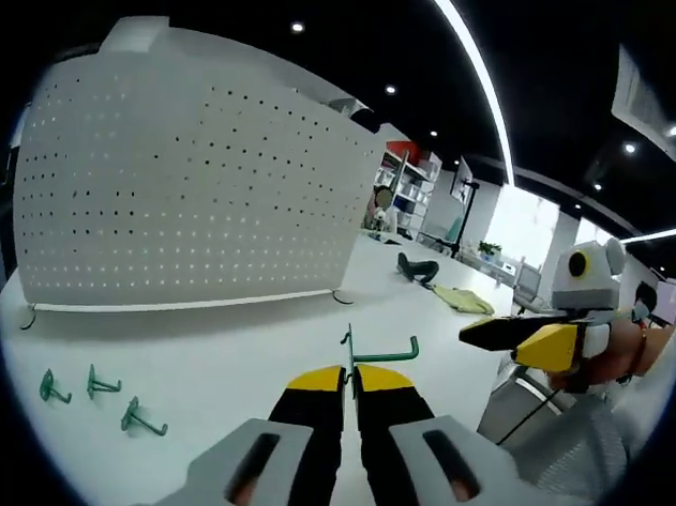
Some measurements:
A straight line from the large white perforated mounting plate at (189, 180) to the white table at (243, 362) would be 254 millimeters long.
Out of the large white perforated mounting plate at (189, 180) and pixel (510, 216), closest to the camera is the large white perforated mounting plate at (189, 180).
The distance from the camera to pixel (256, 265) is 378 millimeters.
